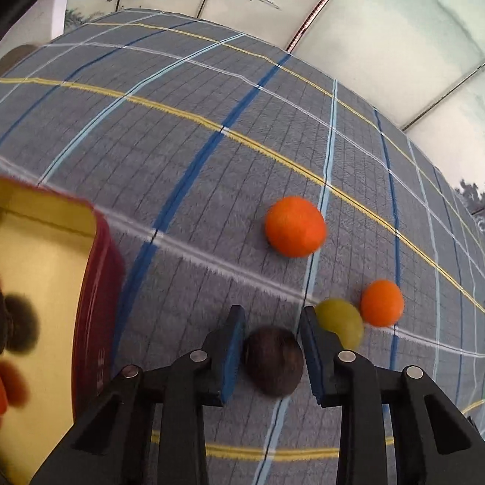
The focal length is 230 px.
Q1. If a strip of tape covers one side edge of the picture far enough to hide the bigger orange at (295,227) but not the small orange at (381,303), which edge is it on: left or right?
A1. Left.

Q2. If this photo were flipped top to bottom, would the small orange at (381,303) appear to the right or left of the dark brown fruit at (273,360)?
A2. Right.

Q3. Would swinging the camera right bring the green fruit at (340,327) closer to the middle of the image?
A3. Yes.

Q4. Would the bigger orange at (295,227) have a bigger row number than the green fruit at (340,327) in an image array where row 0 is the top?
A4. No.

